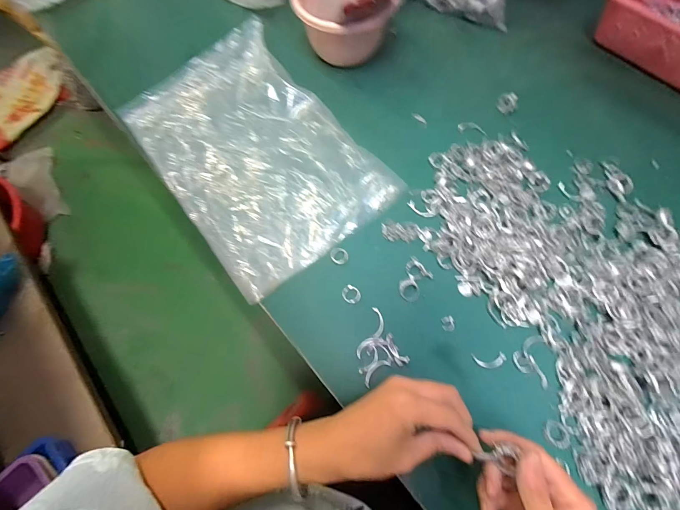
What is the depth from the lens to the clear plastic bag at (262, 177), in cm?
44.9
